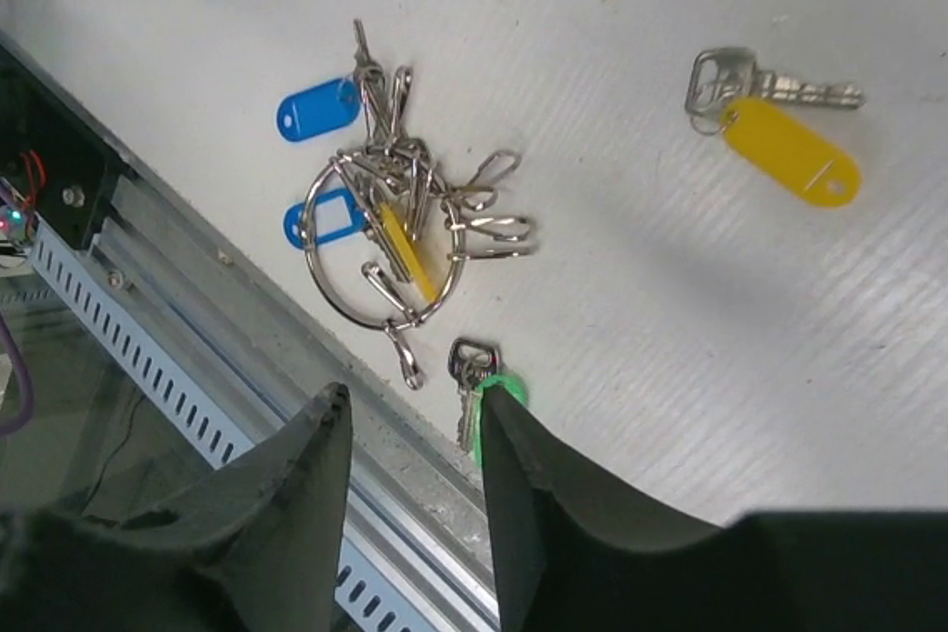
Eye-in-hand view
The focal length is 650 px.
Turning the picture a quarter turn counterclockwise, is the blue oblong plastic tag seen at column 322, row 109 then below or above the yellow tag seen at column 813, row 167?
Answer:
below
If the image's left-right axis were reversed, which side of the yellow tag seen at column 813, row 167 would the blue oblong plastic tag seen at column 322, row 109 be on: right or left?
Answer:
right
Using a camera frame where z increases straight out from the lens, is the z value of the yellow tag seen at column 813, row 167 larger than that of the blue oblong plastic tag seen at column 322, row 109?
Answer:
no
